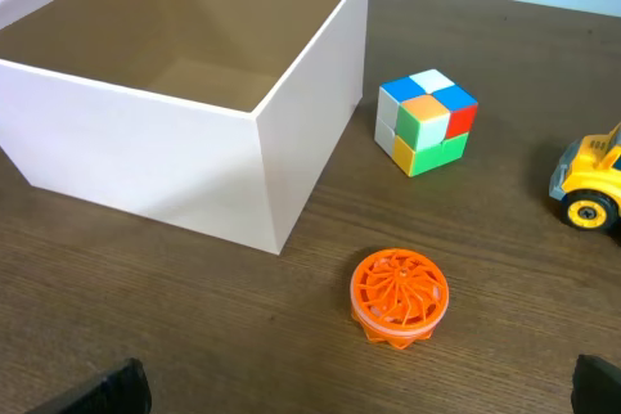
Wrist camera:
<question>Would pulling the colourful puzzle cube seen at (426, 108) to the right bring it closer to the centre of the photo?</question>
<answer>no</answer>
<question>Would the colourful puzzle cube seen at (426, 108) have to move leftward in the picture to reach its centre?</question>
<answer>yes</answer>
